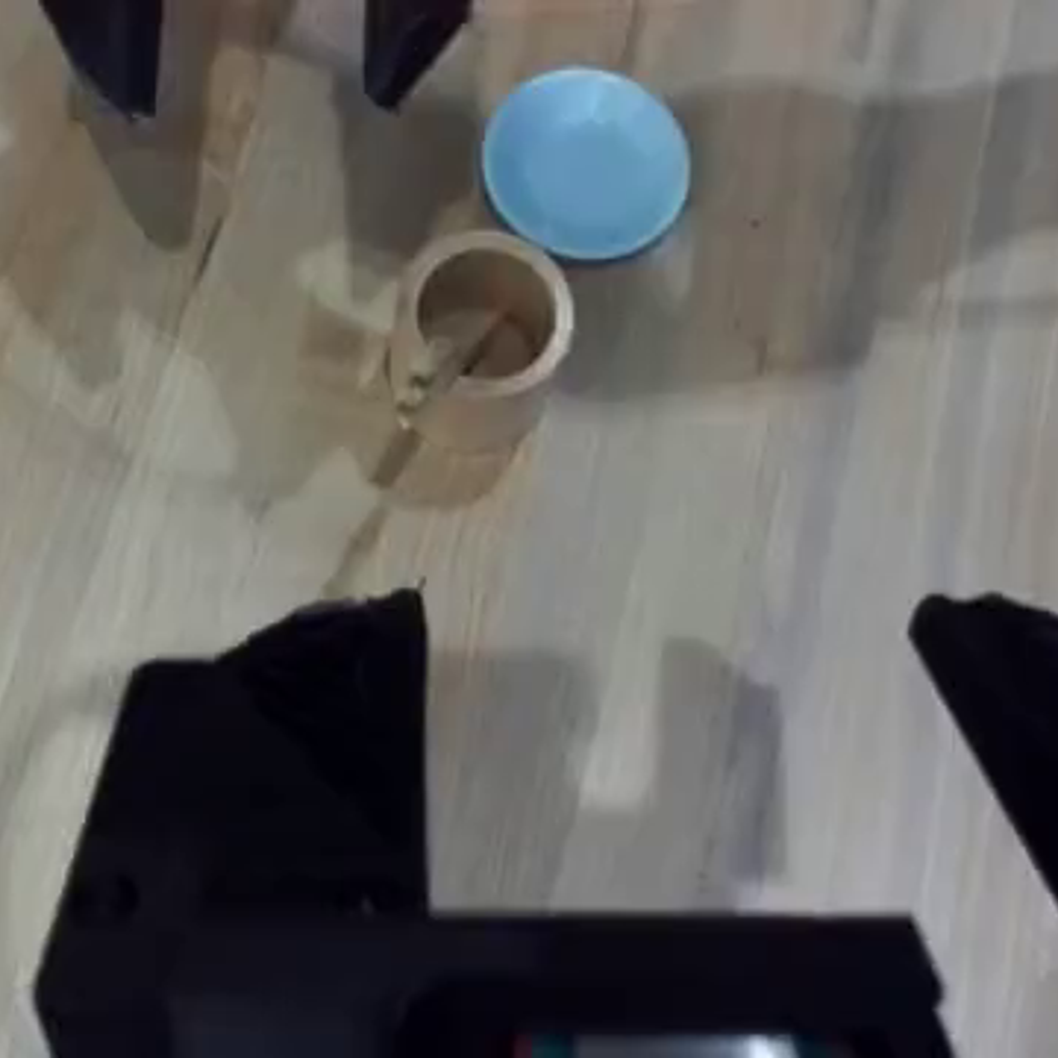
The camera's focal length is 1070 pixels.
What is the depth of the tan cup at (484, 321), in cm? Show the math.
Physical size ≈ 7.3 cm
Endpoints: (459, 447), (502, 234)
Size in the image = √((502 - 459)² + (447 - 234)²) = 217 px
Depth = focal length × physical size / size in the image = 1070 × 7.3 / 217 = 36.0 cm
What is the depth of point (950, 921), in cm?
36.4
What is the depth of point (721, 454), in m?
0.394
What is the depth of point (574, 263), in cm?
40.5
